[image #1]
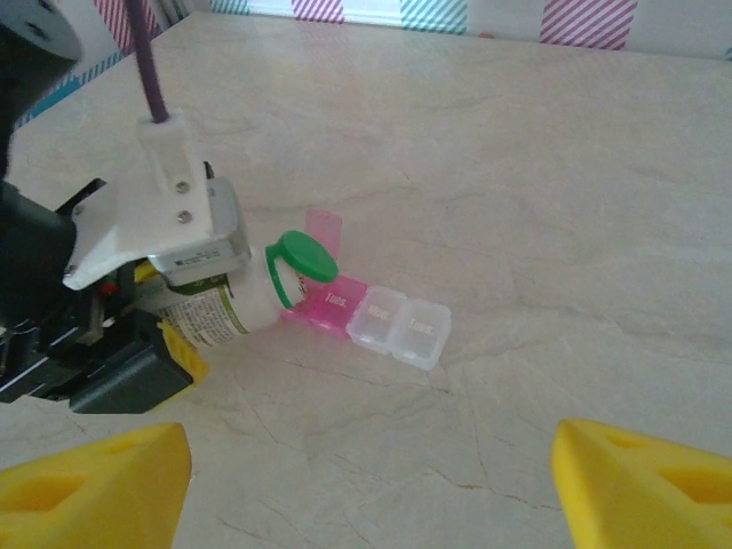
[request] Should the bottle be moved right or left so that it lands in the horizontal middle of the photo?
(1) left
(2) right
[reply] (2) right
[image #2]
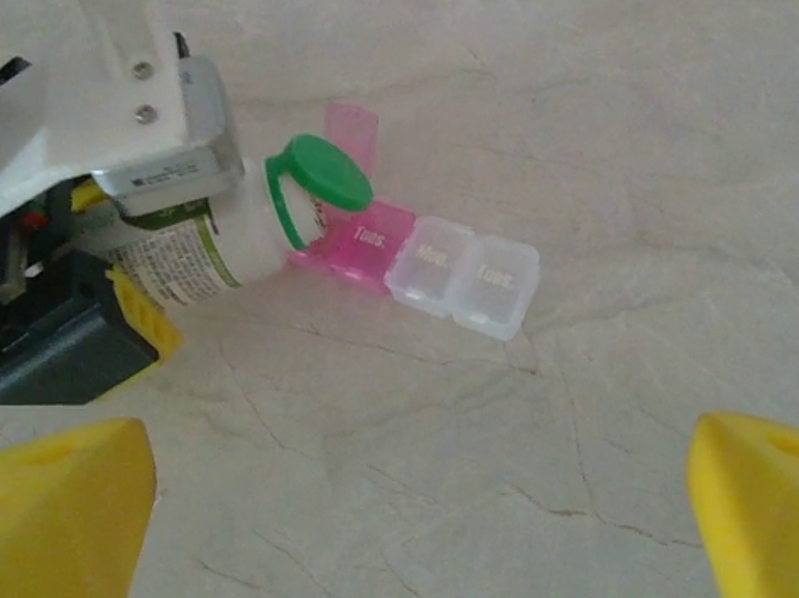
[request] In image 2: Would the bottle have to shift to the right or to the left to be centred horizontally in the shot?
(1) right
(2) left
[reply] (1) right
